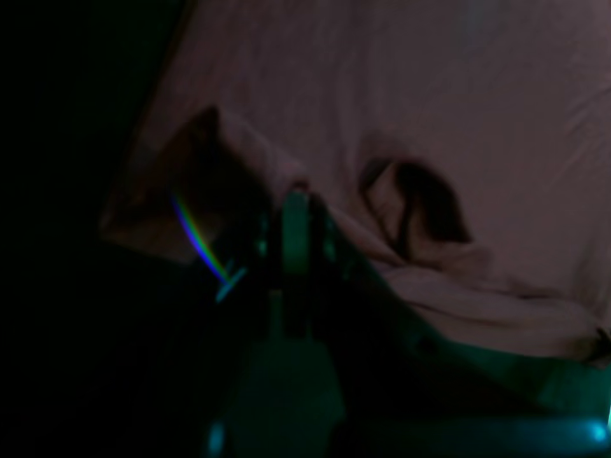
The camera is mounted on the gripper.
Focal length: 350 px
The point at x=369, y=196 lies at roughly 8in from the camera.
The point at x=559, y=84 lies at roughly 13in from the camera.
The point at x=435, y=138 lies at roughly 9in from the camera.
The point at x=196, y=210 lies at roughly 6in from the camera.
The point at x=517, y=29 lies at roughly 10in from the camera.
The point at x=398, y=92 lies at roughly 8in from the camera.
